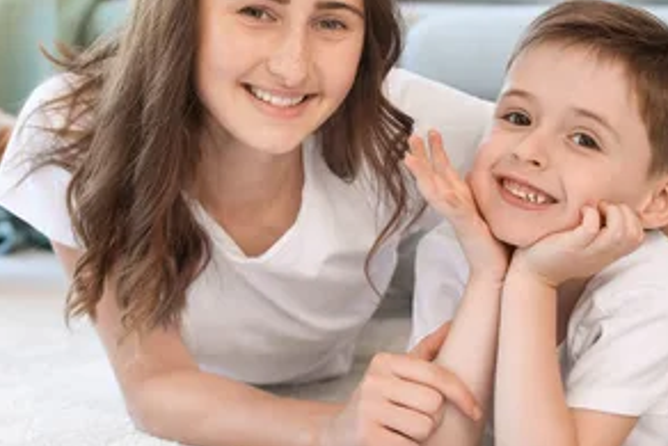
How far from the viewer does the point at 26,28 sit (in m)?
2.95

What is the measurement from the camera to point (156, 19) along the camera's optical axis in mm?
1517

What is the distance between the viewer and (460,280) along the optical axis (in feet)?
5.13

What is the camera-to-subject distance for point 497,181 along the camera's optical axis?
1450 millimetres

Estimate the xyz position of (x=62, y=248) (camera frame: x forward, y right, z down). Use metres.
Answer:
(1.72, -0.28, 0.03)

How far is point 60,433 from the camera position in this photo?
1.64 metres

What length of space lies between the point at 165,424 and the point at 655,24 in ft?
1.94

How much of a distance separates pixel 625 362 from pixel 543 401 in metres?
0.09

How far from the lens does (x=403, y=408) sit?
4.51 feet

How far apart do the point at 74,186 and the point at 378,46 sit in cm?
33

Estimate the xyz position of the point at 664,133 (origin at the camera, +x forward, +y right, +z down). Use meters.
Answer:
(1.47, 0.29, -0.08)

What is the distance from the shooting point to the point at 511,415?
1370 mm

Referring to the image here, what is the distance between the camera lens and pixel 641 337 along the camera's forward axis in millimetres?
1408

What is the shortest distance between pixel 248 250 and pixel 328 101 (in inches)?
9.2

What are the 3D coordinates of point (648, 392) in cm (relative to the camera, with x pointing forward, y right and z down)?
(141, 26, 14)

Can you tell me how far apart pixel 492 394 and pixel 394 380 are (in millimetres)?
108

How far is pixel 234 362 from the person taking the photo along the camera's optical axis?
179cm

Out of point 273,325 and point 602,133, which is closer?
point 602,133

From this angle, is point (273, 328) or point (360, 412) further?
point (273, 328)

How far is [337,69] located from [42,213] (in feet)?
1.24

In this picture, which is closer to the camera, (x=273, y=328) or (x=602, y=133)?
(x=602, y=133)
